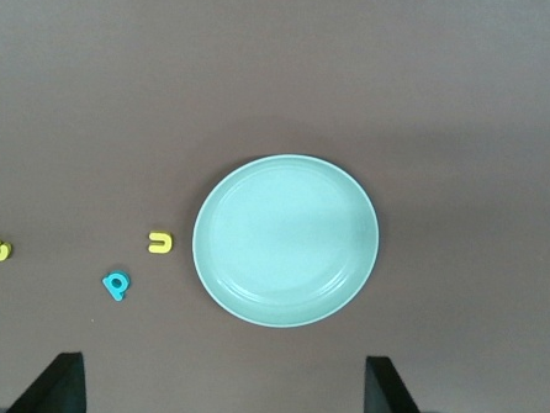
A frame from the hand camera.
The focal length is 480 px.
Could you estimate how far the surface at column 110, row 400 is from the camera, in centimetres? 57.8 cm
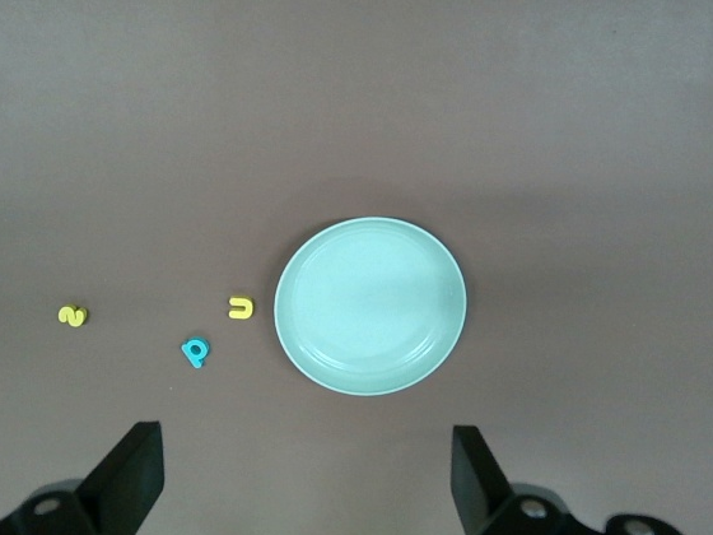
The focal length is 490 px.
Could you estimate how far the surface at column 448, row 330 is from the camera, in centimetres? 52.9 cm
